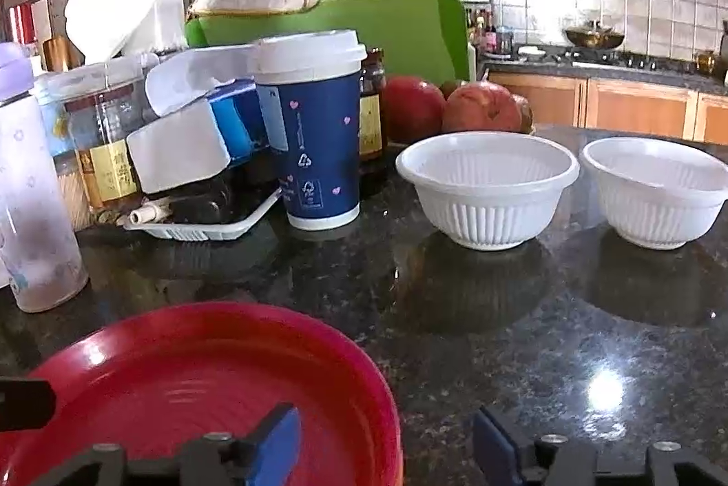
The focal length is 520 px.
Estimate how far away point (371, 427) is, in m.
0.20
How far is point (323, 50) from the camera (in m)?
0.33
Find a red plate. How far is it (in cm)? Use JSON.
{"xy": [171, 376], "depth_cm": 24.2}
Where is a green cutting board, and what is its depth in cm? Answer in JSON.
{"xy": [419, 30], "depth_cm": 61.6}
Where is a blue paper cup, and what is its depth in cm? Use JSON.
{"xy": [308, 76], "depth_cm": 33.3}
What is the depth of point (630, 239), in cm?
35.7
